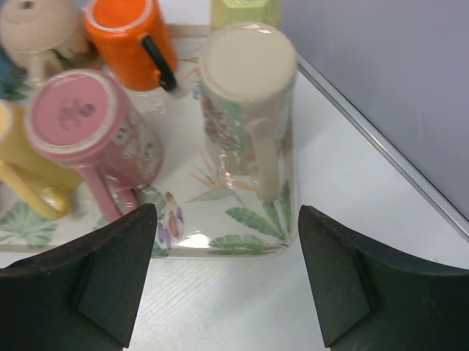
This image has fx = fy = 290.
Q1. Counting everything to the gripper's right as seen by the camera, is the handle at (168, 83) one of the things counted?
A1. no

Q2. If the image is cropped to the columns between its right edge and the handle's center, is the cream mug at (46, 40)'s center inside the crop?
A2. no

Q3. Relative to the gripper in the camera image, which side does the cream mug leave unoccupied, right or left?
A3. right

